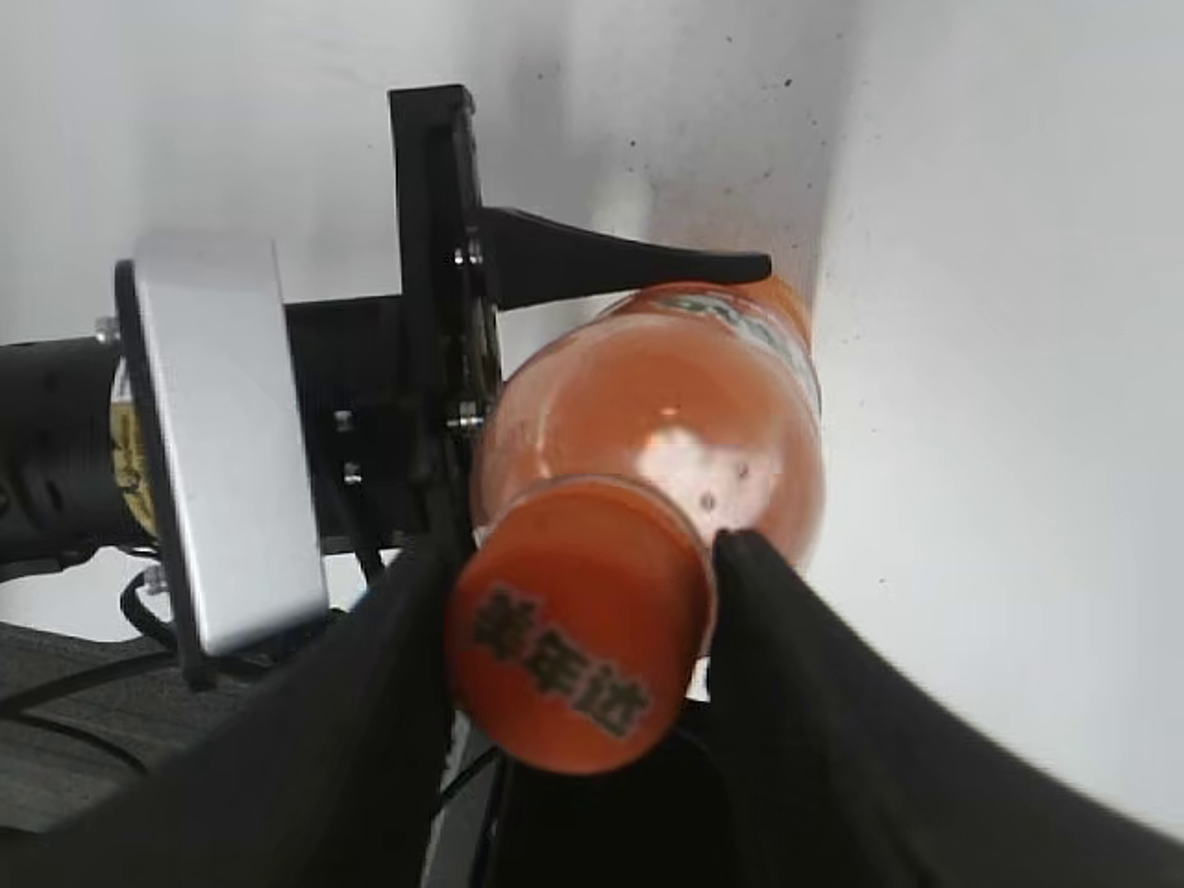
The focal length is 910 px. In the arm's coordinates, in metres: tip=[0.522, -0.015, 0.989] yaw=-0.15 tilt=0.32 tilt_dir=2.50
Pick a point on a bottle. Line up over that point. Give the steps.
Bottle: at (659, 430)
Spot straight below the gripper: (587, 601)
Offset right in the image ≈ 0.005 m
Offset up in the image ≈ 0.016 m
Image right, in the arm's axes = (cos(yaw), sin(yaw)) = (cos(-0.15), sin(-0.15)) = (0.989, -0.149)
Image up, in the arm's axes = (-sin(yaw), cos(yaw)) = (0.149, 0.989)
Move = offset right × image right + offset up × image up = 0.005 × (0.989, -0.149) + 0.016 × (0.149, 0.989) = (0.007, 0.015) m
Target = tip + move = (0.522, -0.015) + (0.007, 0.015) = (0.529, 0.000) m
Length of the move = √(0.007² + 0.015²) = 0.017 m
Lined up already (within 0.02 m)? 0.017 < 0.02, so yes
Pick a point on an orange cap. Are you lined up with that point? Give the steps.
Orange cap: at (581, 611)
Spot straight below the gripper: (587, 601)
Offset right in the image ≈ 0.004 m
Offset up in the image ≈ 0.008 m
Image right, in the arm's axes = (cos(yaw), sin(yaw)) = (cos(-0.15), sin(-0.15)) = (0.989, -0.149)
Image up, in the arm's axes = (-sin(yaw), cos(yaw)) = (0.149, 0.989)
Move = offset right × image right + offset up × image up = 0.004 × (0.989, -0.149) + 0.008 × (0.149, 0.989) = (0.005, 0.007) m
Target = tip + move = (0.522, -0.015) + (0.005, 0.007) = (0.527, -0.008) m
Length of the move = √(0.005² + 0.007²) = 0.009 m
Lined up (within 0.02 m)? 0.009 < 0.02, so yes
